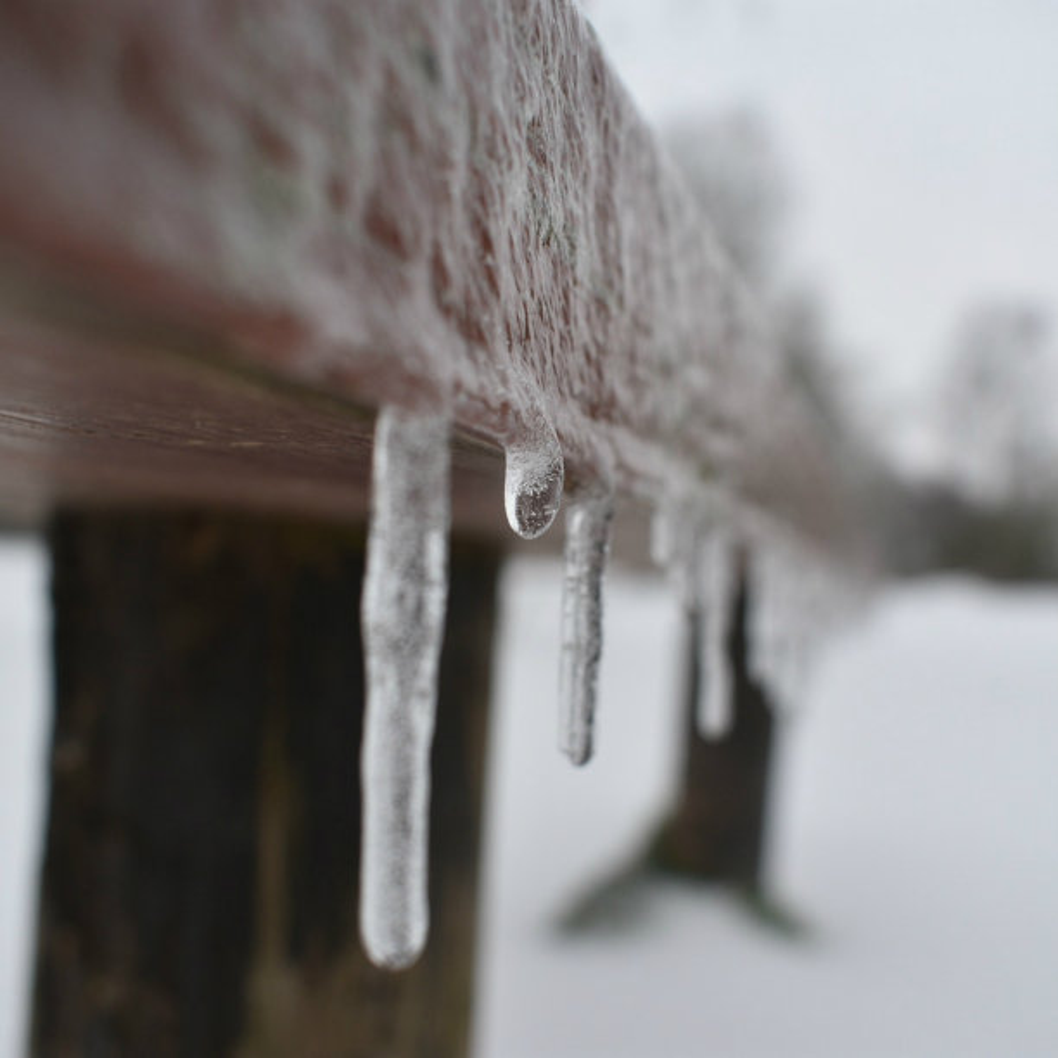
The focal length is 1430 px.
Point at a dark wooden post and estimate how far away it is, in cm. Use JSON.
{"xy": [721, 777], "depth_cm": 198.6}
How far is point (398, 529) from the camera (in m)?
0.501
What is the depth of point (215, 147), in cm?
43.8
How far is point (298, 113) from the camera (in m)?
0.450
